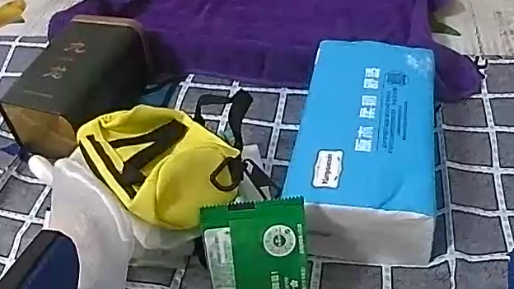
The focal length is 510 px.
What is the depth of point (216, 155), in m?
0.27
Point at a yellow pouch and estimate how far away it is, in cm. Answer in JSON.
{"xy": [166, 167], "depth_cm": 25.1}
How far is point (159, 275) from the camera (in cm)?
30.0
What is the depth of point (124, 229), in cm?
24.2
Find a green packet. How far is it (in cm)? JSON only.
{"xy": [253, 241], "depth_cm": 25.6}
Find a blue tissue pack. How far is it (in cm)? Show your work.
Pixel: (363, 152)
Opposite edges: (293, 151), (434, 153)
Size in the image = sqrt((434 - 293)^2 + (153 - 151)^2) = 141 px
Actual size: about 8.5 cm
Depth = focal length * actual size / size in the image = 510 * 8.5 / 141 = 30.7 cm
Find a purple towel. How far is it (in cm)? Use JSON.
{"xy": [244, 11], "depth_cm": 52.5}
